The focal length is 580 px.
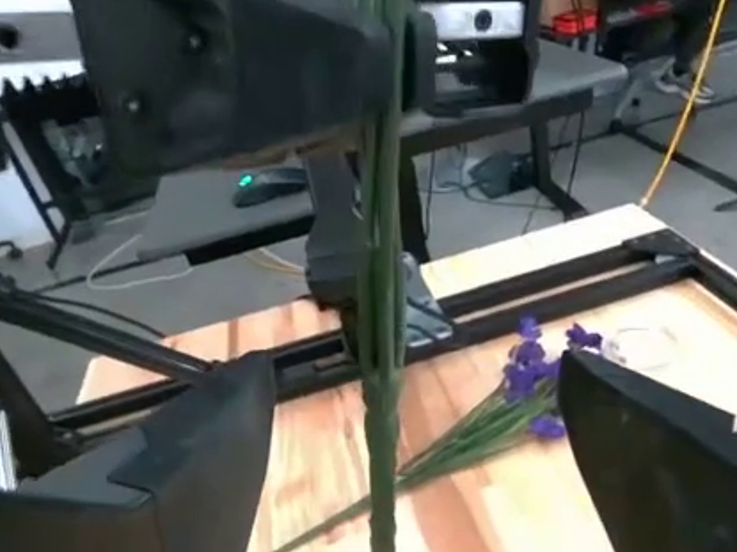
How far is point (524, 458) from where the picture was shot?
49.0 centimetres

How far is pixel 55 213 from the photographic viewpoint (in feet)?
10.885

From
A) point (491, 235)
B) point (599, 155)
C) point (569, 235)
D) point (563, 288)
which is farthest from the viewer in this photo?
point (599, 155)

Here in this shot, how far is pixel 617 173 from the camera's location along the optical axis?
2.711 meters

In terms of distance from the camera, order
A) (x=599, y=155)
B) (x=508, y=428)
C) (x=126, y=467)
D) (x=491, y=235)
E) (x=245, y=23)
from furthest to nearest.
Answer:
1. (x=599, y=155)
2. (x=491, y=235)
3. (x=508, y=428)
4. (x=245, y=23)
5. (x=126, y=467)

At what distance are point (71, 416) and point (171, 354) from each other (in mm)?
153

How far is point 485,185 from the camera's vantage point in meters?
2.833

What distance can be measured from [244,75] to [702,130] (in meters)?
3.397

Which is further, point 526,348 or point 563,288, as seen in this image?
point 563,288

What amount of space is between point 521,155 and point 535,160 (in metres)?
0.251

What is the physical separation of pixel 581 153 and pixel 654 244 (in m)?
2.479

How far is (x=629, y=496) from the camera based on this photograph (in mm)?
83

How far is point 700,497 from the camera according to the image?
0.225 ft

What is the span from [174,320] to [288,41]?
245.2 cm

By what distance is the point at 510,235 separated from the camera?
2411mm

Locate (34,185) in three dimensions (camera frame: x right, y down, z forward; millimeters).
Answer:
(-1868, -507, 3218)

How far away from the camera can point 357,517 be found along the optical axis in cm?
47.6

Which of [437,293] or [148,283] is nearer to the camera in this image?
[437,293]

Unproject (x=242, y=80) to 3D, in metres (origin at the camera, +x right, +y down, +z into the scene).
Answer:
(-0.021, -0.033, 0.097)

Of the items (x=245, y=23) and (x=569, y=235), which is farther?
(x=569, y=235)

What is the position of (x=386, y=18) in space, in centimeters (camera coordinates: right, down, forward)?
(0.2, -3.5, 7.7)

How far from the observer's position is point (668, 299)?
0.619 m

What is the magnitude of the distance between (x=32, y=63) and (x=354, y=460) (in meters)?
0.464
